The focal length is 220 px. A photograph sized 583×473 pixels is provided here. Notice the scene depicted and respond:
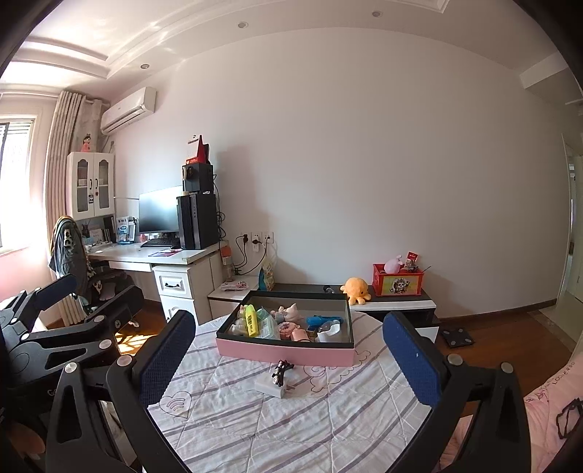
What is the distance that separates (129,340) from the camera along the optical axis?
143.1cm

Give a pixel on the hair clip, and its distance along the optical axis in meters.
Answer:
(280, 369), 0.356 meters

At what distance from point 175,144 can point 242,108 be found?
68.0 centimetres

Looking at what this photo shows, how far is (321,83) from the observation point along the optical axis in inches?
52.61

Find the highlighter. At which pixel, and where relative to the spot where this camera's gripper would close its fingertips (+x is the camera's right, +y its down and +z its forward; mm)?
[251, 320], offset (-79, 122, 347)

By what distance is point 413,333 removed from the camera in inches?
3.48

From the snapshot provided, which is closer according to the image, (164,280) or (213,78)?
(164,280)

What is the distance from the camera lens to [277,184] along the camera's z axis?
155.0 centimetres

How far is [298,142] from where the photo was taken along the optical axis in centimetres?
146.3

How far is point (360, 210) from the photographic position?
1476 millimetres

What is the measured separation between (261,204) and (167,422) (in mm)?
1490

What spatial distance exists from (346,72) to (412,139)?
721 mm

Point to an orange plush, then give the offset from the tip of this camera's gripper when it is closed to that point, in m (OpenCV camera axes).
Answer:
[355, 289], offset (0.406, 0.203, 1.161)

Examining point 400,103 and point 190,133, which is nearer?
point 400,103

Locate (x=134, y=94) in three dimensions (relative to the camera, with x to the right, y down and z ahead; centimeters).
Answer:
(-152.8, -154.3, 143.7)

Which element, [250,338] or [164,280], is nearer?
[250,338]

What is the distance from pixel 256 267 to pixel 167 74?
2169 millimetres

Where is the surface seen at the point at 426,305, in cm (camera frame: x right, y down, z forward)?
(84.8, 34.7, 115.4)

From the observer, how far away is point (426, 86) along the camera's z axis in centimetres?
116.1

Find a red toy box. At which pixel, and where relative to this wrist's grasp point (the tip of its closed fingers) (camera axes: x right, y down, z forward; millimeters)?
(397, 283), offset (707, 185, 1181)

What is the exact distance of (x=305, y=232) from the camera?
1.58 m
